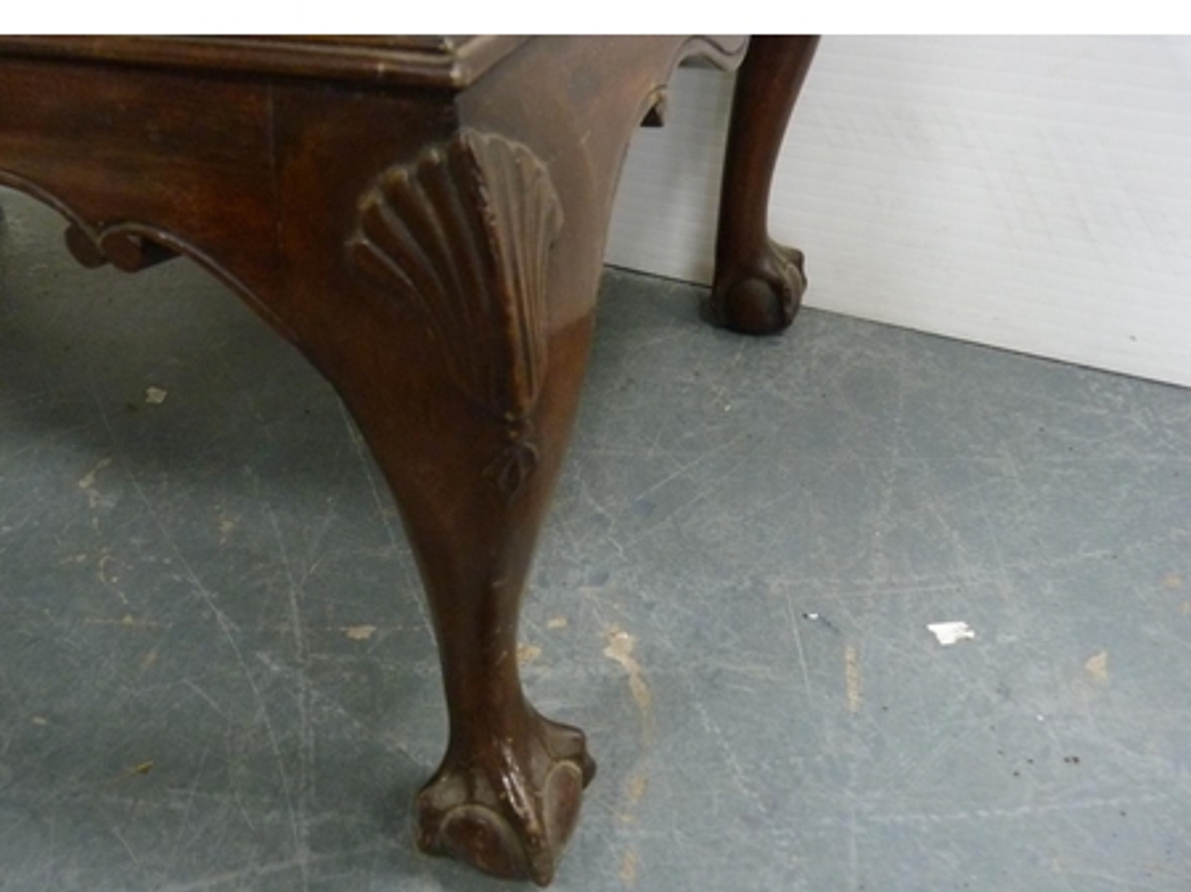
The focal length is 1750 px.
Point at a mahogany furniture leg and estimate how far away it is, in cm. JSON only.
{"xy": [475, 467], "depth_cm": 76.5}
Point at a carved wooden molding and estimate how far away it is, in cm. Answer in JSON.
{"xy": [472, 271], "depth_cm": 70.9}
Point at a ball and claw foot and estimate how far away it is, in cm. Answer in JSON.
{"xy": [509, 803], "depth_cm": 88.3}
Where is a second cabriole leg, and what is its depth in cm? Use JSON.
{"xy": [747, 191], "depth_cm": 127.9}
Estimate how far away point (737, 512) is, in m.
1.14
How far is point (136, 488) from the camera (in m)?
1.19
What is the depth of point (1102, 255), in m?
1.24
